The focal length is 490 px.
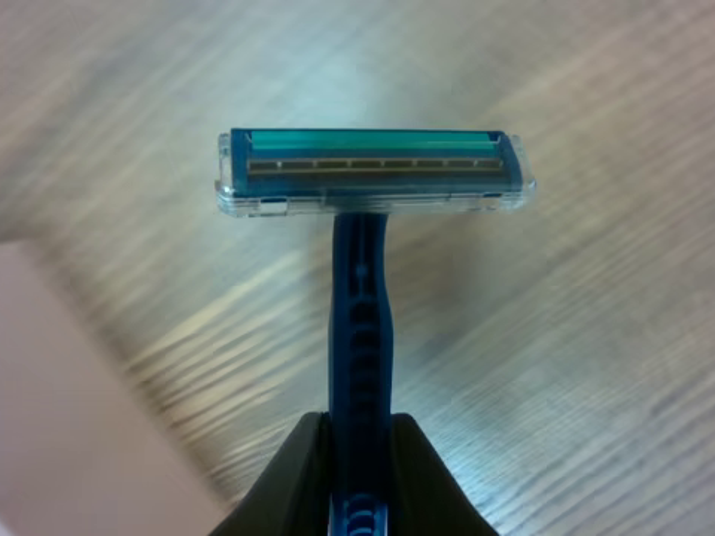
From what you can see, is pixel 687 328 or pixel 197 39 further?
pixel 687 328

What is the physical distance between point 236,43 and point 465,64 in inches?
4.03

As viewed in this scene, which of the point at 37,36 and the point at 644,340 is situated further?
the point at 644,340

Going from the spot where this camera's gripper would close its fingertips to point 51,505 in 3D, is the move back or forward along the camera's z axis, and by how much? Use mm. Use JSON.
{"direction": "forward", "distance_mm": 67}

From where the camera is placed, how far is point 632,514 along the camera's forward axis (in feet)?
0.833

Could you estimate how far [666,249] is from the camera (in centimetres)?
22.9

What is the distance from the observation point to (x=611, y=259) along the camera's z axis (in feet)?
0.755

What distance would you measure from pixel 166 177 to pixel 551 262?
18.6 cm

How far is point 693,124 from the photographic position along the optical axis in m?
0.219

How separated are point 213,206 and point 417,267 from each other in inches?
3.94

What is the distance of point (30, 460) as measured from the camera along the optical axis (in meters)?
0.164

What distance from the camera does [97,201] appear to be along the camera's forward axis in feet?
0.736

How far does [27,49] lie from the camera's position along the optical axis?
0.697 ft

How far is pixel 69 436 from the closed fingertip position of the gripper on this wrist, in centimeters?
14.6

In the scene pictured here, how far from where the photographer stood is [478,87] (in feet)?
0.709

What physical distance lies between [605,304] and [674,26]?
12.8 cm

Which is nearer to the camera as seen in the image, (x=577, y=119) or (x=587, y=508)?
(x=577, y=119)

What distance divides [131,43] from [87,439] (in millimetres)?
171

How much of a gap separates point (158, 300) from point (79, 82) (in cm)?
10.5

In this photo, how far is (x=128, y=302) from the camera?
0.233m

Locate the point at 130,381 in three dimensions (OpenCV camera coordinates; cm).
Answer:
(-11.3, 5.7, 23.8)

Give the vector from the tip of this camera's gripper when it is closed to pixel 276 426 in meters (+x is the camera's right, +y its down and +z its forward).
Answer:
(-0.040, 0.046, 0.150)

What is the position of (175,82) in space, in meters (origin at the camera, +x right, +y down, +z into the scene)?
(-0.082, -0.084, 0.215)

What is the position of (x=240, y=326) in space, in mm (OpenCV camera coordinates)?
(-57, 29, 235)

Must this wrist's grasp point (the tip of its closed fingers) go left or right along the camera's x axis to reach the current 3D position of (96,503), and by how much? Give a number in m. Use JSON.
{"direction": "left", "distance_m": 0.096}
